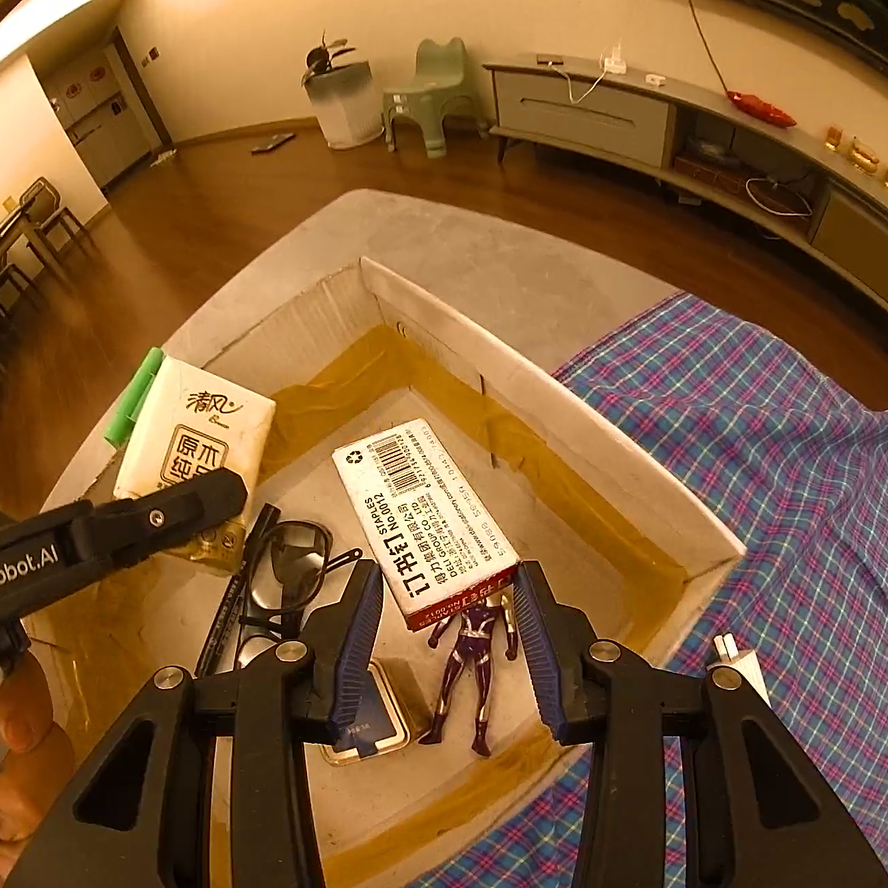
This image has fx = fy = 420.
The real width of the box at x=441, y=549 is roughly 4 centimeters.
